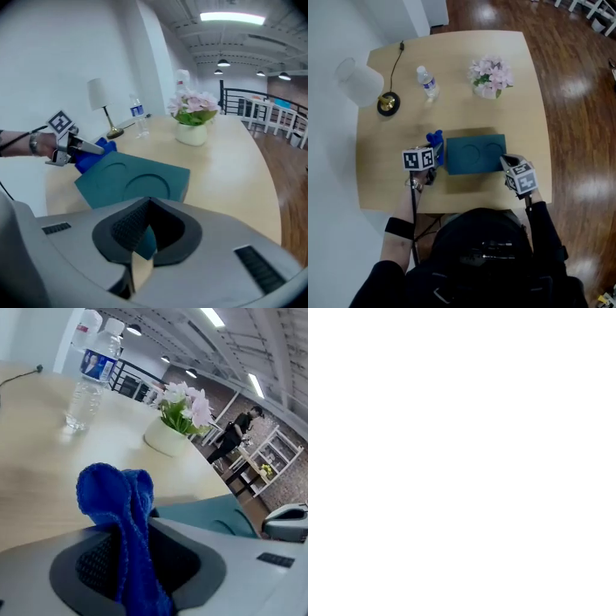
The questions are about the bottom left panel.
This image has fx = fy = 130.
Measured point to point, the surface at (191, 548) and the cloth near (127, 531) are 4.4 cm apart.
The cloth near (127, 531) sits 8.6 cm from the camera.
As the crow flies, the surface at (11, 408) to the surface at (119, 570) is 34.7 cm.
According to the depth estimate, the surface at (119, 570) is 8.4 cm from the camera.
